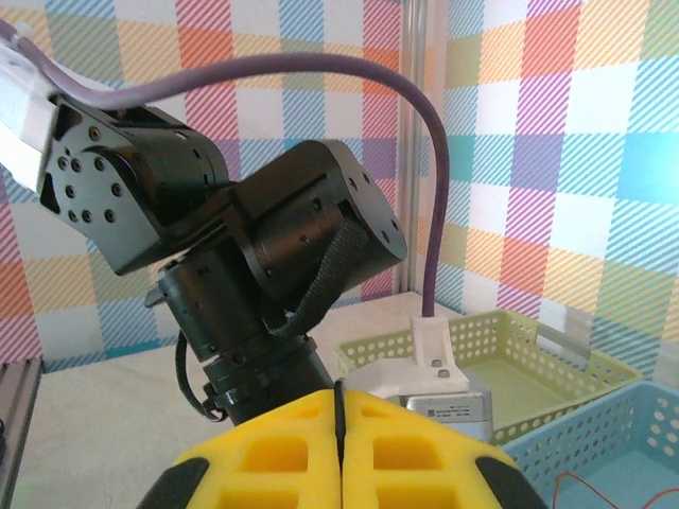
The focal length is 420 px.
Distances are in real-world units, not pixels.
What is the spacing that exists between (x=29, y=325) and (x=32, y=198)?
199 millimetres

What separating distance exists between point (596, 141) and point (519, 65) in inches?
7.31

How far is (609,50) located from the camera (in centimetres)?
55.2

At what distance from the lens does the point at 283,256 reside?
0.594ft

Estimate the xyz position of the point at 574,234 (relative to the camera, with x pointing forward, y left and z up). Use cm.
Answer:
(62.8, -36.4, 3.2)

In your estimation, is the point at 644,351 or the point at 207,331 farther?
the point at 644,351

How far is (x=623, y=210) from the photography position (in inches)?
22.20

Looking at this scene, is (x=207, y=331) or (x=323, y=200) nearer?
(x=323, y=200)

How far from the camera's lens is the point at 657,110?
1.689ft

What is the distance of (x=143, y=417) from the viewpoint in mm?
516

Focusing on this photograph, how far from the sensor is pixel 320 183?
0.177 meters

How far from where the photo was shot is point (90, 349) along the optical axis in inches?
27.54

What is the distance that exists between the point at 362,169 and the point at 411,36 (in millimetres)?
764

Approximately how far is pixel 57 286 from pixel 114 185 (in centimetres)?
58.5

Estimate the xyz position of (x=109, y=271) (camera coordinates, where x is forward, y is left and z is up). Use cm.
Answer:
(68.4, 37.1, -2.6)

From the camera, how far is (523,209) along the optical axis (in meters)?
0.699

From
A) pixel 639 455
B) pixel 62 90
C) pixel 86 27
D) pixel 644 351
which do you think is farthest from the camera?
pixel 86 27
